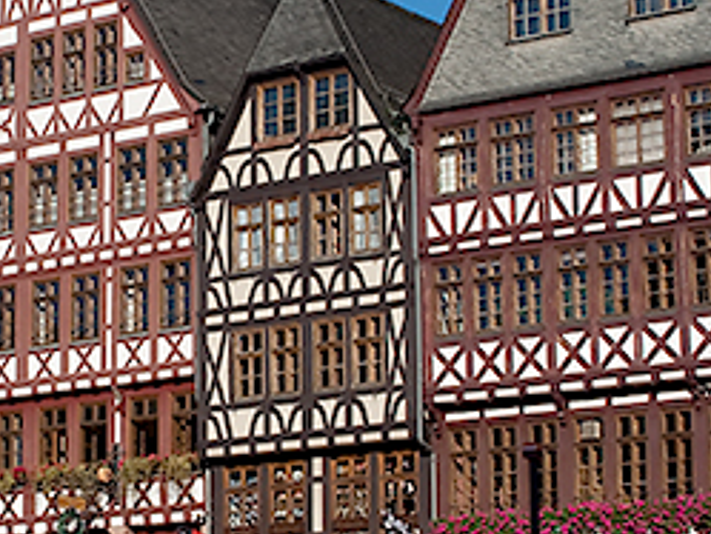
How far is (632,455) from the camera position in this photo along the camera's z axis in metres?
39.6

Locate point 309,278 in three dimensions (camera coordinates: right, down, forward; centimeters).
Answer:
(-76, 19, 4315)

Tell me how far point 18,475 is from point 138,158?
6.08 m

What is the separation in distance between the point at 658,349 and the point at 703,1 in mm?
5416

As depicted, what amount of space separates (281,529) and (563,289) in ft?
21.2

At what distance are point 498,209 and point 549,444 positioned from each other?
150 inches

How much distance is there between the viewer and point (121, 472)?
44695mm

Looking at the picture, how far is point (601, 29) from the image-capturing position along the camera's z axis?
134 ft

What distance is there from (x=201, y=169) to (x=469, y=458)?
7347 millimetres

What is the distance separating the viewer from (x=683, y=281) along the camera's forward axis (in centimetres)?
3941

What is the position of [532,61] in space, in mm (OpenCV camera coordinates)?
(2809, -3281, 41501)

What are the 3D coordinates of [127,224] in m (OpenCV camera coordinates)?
(-4.04, -0.76, 45.54)

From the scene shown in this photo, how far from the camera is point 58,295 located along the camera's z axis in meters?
46.2

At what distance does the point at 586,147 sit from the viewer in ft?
134

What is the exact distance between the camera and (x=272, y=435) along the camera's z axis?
4305 centimetres

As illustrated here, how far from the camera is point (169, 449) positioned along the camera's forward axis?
146 feet

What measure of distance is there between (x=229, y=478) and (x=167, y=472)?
48.3 inches

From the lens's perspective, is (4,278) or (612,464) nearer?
(612,464)

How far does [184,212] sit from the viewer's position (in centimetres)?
4494
